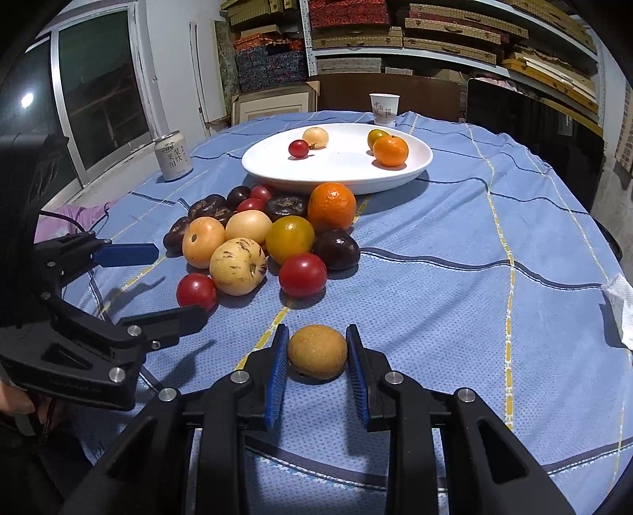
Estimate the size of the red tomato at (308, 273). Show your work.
Real size ≈ 3.1 cm
Endpoints: (279, 279), (326, 271)
Size in pixels = √((326 - 279)² + (279 - 271)²) = 48 px
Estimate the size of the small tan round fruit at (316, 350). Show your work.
Real size ≈ 2.9 cm
Endpoints: (289, 341), (345, 360)
Size in pixels = √((345 - 289)² + (360 - 341)²) = 59 px
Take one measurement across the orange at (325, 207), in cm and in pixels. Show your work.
Real size ≈ 4.0 cm
Endpoints: (307, 209), (356, 204)
Size in pixels = √((356 - 307)² + (209 - 204)²) = 49 px
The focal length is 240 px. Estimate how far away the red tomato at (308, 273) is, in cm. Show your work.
Distance from the camera = focal length · real size / size in pixels = 240 · 3.1 / 48 = 15.5 cm
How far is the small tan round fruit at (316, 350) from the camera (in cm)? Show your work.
Distance from the camera = focal length · real size / size in pixels = 240 · 2.9 / 59 = 11.8 cm
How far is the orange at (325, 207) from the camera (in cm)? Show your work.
Distance from the camera = focal length · real size / size in pixels = 240 · 4.0 / 49 = 19.6 cm
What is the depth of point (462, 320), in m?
0.133
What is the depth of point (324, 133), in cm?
35.0
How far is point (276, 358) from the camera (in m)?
0.095
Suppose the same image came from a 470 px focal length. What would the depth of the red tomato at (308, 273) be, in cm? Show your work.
Distance from the camera = focal length · real size / size in pixels = 470 · 3.1 / 48 = 30.4 cm
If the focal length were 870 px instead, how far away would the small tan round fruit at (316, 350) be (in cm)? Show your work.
Distance from the camera = focal length · real size / size in pixels = 870 · 2.9 / 59 = 42.8 cm
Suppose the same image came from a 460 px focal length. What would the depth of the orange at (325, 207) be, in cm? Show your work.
Distance from the camera = focal length · real size / size in pixels = 460 · 4.0 / 49 = 37.6 cm
